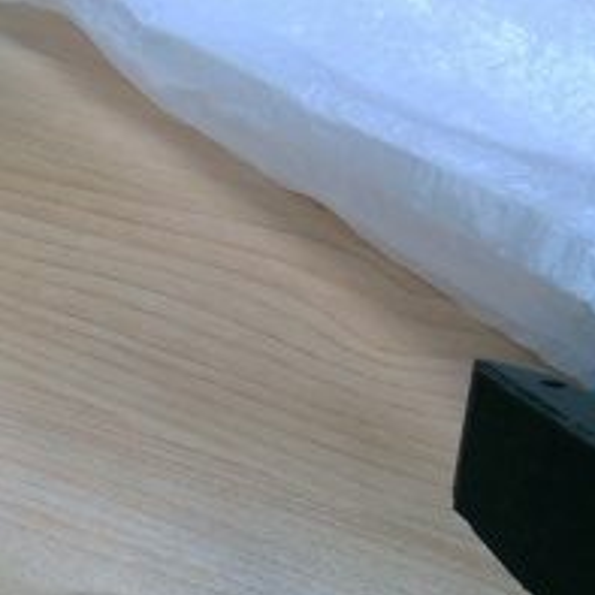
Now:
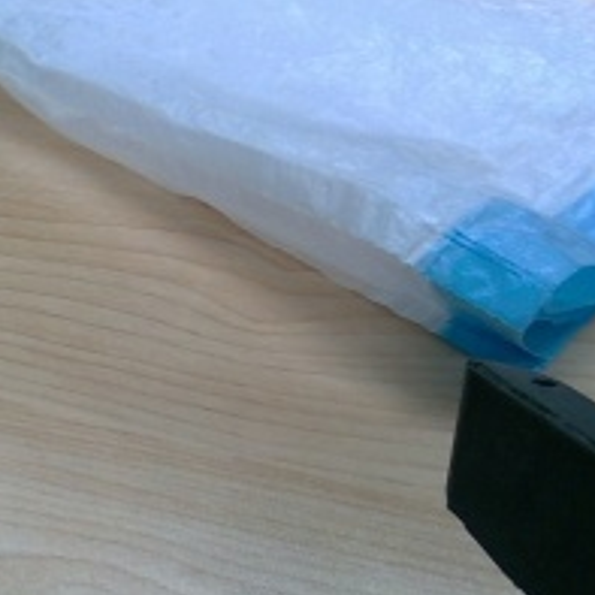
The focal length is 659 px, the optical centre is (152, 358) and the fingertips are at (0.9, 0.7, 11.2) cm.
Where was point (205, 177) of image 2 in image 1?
[334, 176]
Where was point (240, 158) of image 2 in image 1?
[388, 161]
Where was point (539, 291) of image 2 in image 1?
out of view
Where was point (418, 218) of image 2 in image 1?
out of view
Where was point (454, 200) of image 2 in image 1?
out of view
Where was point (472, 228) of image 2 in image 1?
out of view
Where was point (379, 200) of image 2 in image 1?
[569, 235]
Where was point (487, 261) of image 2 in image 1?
out of view
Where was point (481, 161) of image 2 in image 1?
out of view
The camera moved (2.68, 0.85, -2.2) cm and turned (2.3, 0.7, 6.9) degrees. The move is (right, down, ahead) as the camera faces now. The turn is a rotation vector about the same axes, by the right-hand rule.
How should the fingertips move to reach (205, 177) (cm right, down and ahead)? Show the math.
Match in image 1: (334, 176)
Lens distortion: small
Without the rotation = (334, 176) rotated by (-2.3, -0.7, -6.9) degrees = (302, 185)
Parallax in x = 302 - 205 = 97 px
Pixels from centre = 302 - 152 = 150 px
Depth = (focal length × move right - pixels from centre × move ahead) / parallax = (659 × 2.68 - 150 × (-2.2)) / 97 = (1766.12 - (-330)) / 97 = 2096.12 / 97 = 21.6 cm
Right of the camera = (x - centre x) × depth / focal length = (205 - 152) × 21.6 / 659 = 1.7 cm
Down from the camera = (y - centre y) × depth / focal length = (177 - 358) × 21.6 / 659 = -5.9 cm
From the fingertips = (right, down, depth) - fingertips = (1.7, -5.9, 21.6) - (0.9, 0.7, 11.2) = (0.8, -6.6, 10.4) cm
If I closed now, would that point be between the fingertips? no
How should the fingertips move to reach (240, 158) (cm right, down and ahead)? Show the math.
Match in image 1: (388, 161)
Lens distortion: small
Without the rotation = (388, 161) rotated by (-2.3, -0.7, -6.9) degrees = (353, 164)
Parallax in x = 353 - 240 = 113 px
Pixels from centre = 353 - 152 = 201 px
Depth = (focal length × move right - pixels from centre × move ahead) / parallax = (659 × 2.68 - 201 × (-2.2)) / 113 = (1766.12 - (-442.2)) / 113 = 2208.32 / 113 = 19.5 cm
Right of the camera = (x - centre x) × depth / focal length = (240 - 152) × 19.5 / 659 = 2.6 cm
Down from the camera = (y - centre y) × depth / focal length = (158 - 358) × 19.5 / 659 = -5.9 cm
From the fingertips = (right, down, depth) - fingertips = (2.6, -5.9, 19.5) - (0.9, 0.7, 11.2) = (1.7, -6.6, 8.3) cm
If I closed now, would that point be between the fingertips? no
